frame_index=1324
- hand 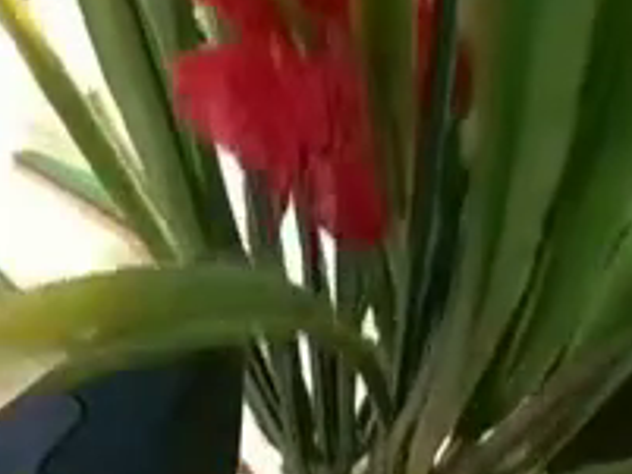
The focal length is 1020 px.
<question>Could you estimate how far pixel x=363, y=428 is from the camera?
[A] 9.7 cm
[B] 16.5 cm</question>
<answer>[A] 9.7 cm</answer>
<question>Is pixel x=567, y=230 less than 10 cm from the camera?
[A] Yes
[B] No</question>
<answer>[A] Yes</answer>
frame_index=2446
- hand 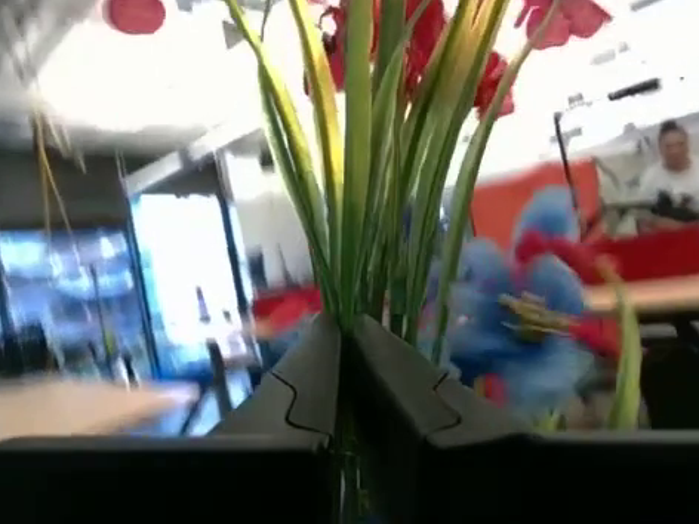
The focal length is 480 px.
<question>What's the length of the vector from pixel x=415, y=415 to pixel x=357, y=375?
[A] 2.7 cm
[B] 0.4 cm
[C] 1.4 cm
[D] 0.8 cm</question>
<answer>[A] 2.7 cm</answer>
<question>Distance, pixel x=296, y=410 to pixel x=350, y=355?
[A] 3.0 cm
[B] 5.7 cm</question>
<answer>[A] 3.0 cm</answer>
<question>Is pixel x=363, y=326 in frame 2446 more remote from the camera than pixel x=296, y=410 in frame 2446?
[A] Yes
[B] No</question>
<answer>[A] Yes</answer>
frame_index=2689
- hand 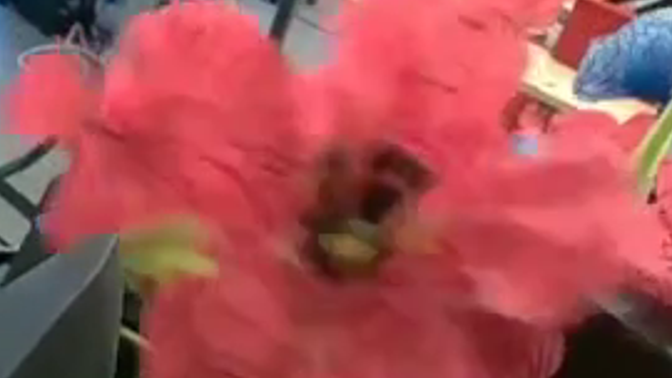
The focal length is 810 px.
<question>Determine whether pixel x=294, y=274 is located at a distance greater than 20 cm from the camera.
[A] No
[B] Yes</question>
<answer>[A] No</answer>
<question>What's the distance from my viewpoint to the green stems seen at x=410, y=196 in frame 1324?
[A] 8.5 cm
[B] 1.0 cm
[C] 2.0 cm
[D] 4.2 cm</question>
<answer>[A] 8.5 cm</answer>
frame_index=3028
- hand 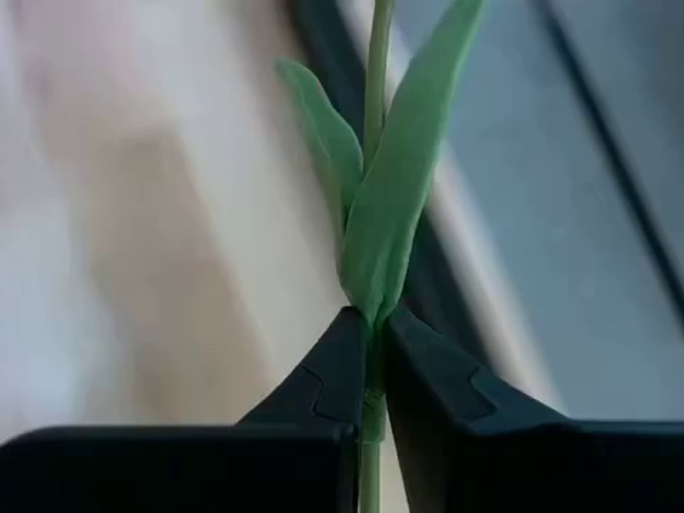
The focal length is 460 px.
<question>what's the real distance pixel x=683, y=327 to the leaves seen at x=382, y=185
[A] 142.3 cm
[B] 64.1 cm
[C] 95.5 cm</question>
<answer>[A] 142.3 cm</answer>
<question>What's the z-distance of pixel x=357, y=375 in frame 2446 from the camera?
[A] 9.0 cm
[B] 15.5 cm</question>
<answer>[A] 9.0 cm</answer>
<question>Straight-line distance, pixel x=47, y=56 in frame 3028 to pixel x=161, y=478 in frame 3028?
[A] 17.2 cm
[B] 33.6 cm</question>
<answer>[A] 17.2 cm</answer>
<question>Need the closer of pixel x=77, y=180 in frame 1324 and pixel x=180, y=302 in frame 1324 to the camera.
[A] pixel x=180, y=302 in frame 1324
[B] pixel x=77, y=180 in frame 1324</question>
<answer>[A] pixel x=180, y=302 in frame 1324</answer>
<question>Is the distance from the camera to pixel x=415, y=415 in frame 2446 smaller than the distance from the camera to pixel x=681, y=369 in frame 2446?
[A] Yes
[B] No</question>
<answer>[A] Yes</answer>
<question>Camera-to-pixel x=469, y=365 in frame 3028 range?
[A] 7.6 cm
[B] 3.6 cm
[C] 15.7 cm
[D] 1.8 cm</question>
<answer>[A] 7.6 cm</answer>
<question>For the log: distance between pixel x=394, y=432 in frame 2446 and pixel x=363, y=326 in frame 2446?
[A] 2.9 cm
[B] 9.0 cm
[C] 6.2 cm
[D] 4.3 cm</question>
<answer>[A] 2.9 cm</answer>
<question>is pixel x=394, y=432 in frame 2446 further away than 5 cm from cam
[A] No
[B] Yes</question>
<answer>[B] Yes</answer>
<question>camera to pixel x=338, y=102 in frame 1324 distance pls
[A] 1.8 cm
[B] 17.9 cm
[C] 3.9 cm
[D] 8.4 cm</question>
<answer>[D] 8.4 cm</answer>
